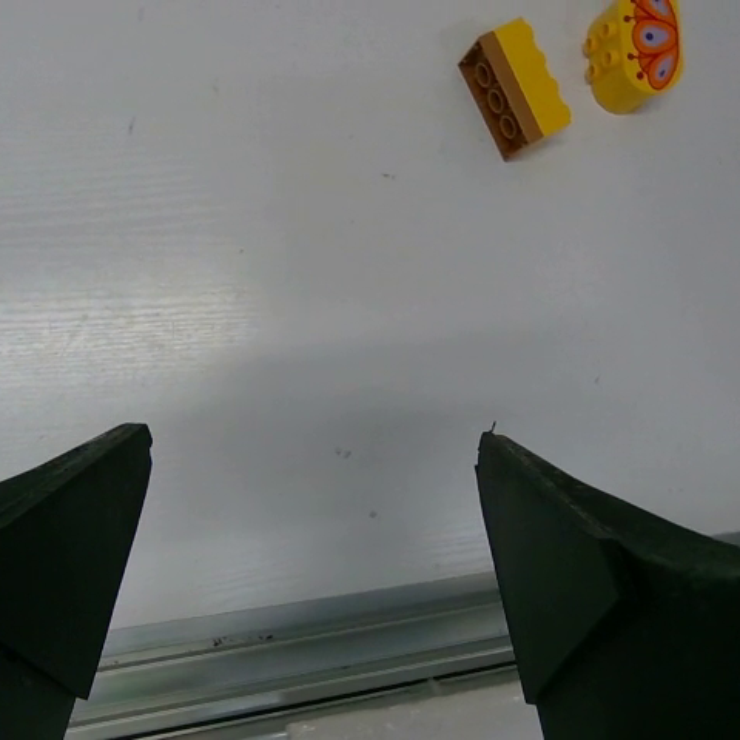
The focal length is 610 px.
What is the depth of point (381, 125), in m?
0.346
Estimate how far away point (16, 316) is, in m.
0.316
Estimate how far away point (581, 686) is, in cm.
8.6
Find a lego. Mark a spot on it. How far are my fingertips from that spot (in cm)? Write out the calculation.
Where the fingertips would meet: at (309, 443), depth: about 14.9 cm
Lego: at (504, 70), depth: about 32.5 cm
Forward = object depth - fingertip depth = 32.5 - 14.9 = 17.6 cm
Right of the fingertips: about 9.8 cm
Down from the fingertips: about -18.2 cm
Straight-line distance = sqrt(forward^2 + right^2 + down^2) = sqrt(17.6^2 + 9.8^2 + (-18.2)^2) = 27.1 cm
